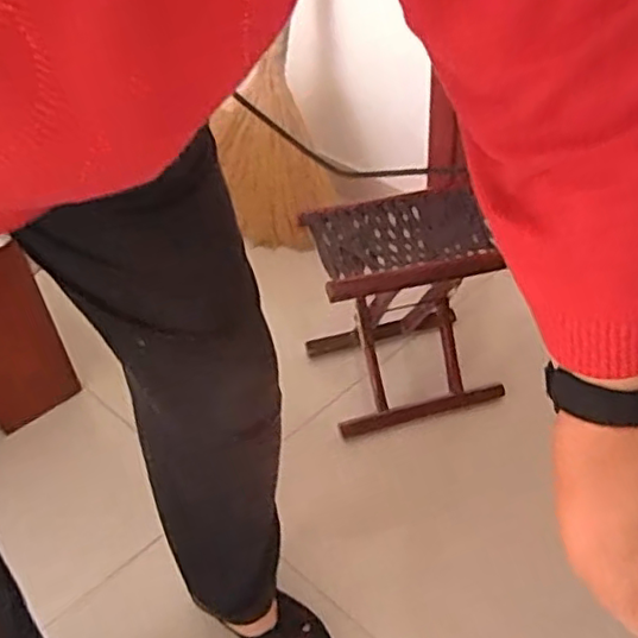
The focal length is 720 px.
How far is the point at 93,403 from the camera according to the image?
53.79 inches

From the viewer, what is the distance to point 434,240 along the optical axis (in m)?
1.143

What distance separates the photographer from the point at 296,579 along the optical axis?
1089 millimetres

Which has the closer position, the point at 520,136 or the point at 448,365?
the point at 520,136

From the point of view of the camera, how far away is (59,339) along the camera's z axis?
4.170 ft

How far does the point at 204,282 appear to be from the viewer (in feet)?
2.063

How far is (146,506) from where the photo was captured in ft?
4.403

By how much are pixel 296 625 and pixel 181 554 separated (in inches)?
7.36

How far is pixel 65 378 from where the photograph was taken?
130.8cm

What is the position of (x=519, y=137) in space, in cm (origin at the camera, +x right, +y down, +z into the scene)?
(8.4, -7.6, 29.8)

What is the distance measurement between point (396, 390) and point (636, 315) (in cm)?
95.5

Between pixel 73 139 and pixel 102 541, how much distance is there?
1142 millimetres

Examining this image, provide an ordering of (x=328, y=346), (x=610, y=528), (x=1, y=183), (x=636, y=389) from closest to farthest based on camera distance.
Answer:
1. (x=1, y=183)
2. (x=636, y=389)
3. (x=610, y=528)
4. (x=328, y=346)

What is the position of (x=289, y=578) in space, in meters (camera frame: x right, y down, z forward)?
(-0.045, 0.397, 1.083)

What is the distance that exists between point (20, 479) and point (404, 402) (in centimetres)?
67.4

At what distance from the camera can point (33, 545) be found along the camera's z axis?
4.038 feet

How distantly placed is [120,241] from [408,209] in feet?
2.211

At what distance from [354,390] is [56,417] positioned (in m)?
0.551

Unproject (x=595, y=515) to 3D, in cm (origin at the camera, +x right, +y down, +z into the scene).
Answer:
(16.2, 11.5, 40.1)

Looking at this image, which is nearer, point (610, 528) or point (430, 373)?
point (610, 528)

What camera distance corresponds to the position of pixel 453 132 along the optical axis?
4.676 ft

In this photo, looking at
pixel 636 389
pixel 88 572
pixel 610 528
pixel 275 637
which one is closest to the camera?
pixel 636 389

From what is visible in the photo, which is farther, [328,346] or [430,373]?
[328,346]
